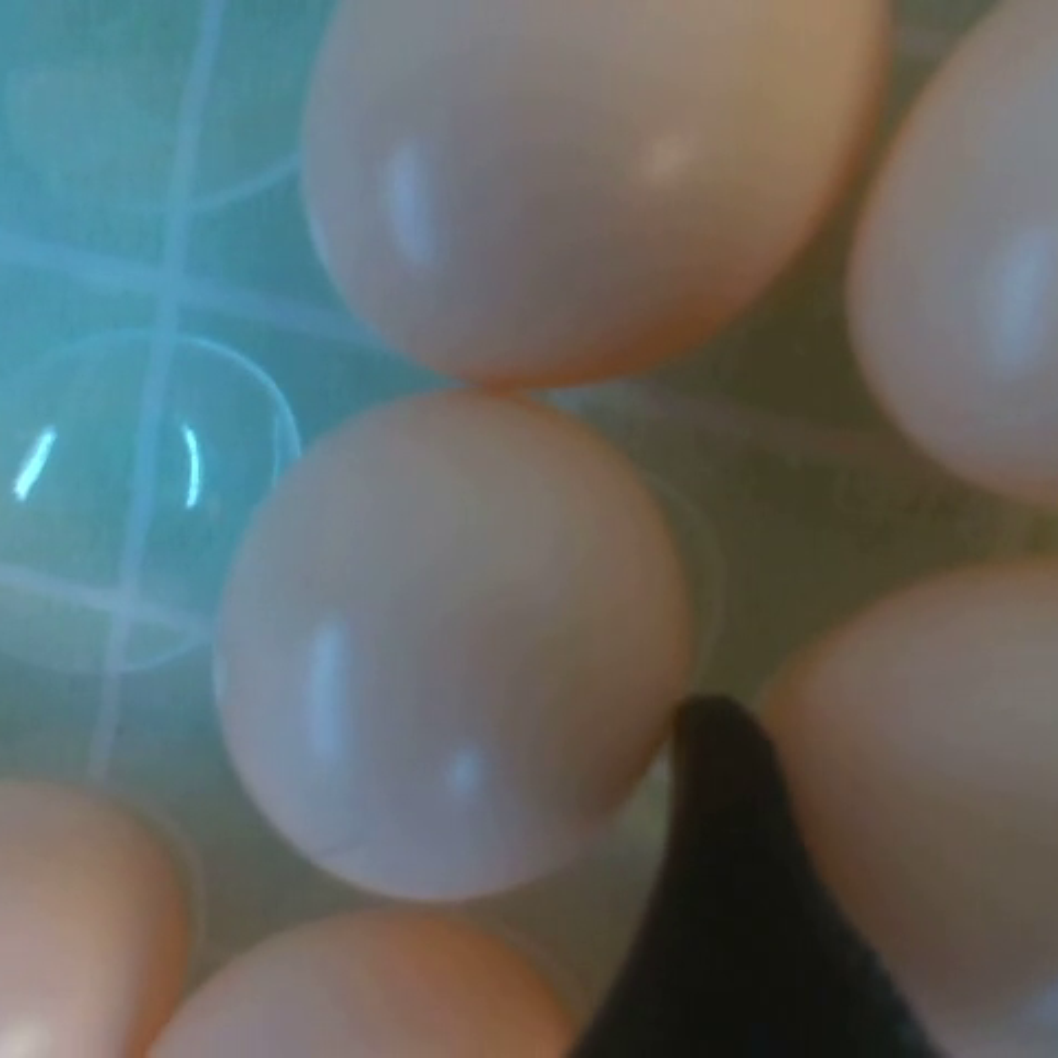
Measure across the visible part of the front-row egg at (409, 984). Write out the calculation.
Actual span: about 3.5 cm
Edge pixels: (208, 984), (545, 984)
Span in the image = 545 - 208 = 337 px
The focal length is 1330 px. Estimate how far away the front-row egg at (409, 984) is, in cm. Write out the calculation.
Distance = focal length * actual span / span in the image = 1330 * 3.5 / 337 = 13.8 cm
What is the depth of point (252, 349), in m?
0.153
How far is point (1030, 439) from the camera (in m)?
0.104
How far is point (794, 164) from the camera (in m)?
0.108
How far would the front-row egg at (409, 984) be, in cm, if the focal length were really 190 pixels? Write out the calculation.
Distance = focal length * actual span / span in the image = 190 * 3.5 / 337 = 2.0 cm
